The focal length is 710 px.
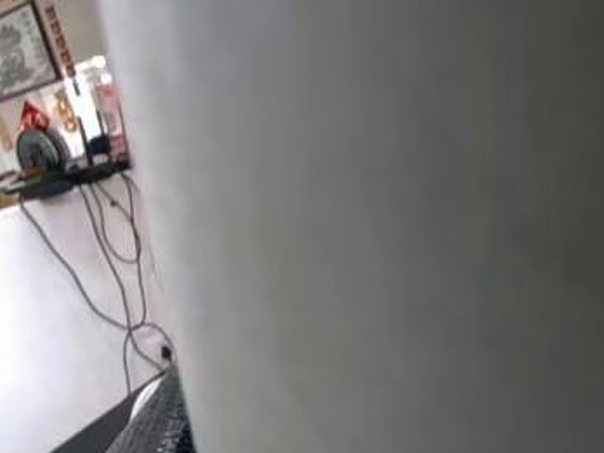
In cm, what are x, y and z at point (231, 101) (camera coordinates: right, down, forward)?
(-0.5, -0.8, 4.7)

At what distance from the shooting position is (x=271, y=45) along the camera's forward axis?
0.153ft

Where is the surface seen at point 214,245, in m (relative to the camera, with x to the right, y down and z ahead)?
(-0.006, 0.001, 0.050)

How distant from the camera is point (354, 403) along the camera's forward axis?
0.166ft

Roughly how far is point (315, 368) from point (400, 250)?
1.1 centimetres

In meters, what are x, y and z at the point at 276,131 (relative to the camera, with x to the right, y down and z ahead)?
(-0.002, -0.006, 0.047)

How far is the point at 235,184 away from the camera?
0.048m

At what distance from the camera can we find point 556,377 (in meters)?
0.047

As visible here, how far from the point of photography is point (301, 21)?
0.153 feet

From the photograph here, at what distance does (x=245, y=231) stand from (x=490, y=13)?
2.4cm

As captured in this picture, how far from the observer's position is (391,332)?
1.92 inches

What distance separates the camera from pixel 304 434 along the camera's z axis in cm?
5.3

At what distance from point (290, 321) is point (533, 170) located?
0.020 meters

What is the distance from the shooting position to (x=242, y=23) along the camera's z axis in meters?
0.047

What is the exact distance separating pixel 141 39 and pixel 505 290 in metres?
0.030

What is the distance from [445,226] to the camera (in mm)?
46
